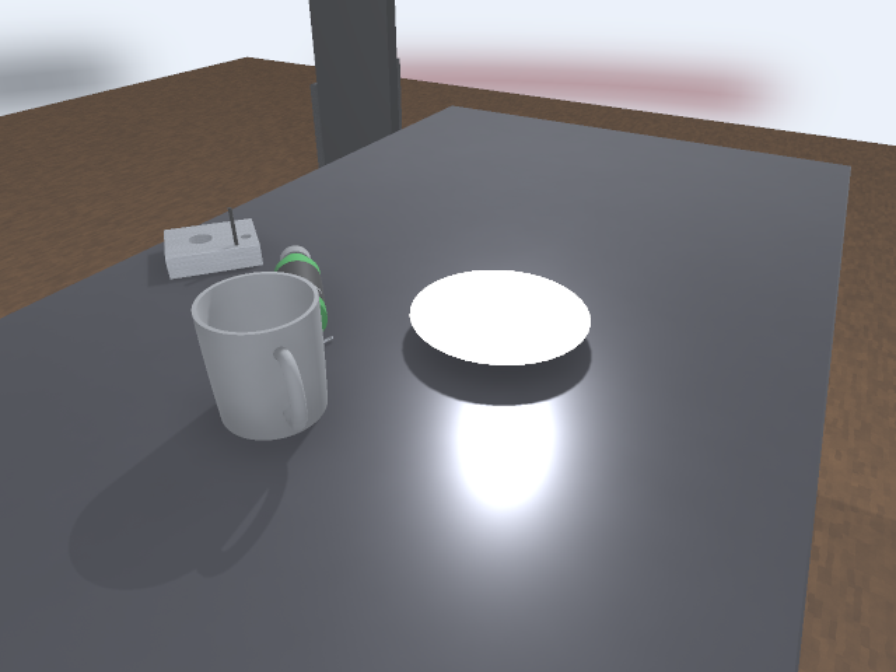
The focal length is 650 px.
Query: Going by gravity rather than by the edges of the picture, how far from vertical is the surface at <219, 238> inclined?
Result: 88 deg.
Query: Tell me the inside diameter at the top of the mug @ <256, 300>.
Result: 8 cm.
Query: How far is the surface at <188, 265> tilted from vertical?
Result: 0 deg.
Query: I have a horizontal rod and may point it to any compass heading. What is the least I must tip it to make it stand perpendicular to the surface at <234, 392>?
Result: 2 deg.
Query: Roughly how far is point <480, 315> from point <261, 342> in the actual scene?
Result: 24 cm.
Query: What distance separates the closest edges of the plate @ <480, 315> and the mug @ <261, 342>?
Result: 9 cm.
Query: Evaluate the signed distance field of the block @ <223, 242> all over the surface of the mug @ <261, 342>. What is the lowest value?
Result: 20 cm.
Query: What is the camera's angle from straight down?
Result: 56 deg.
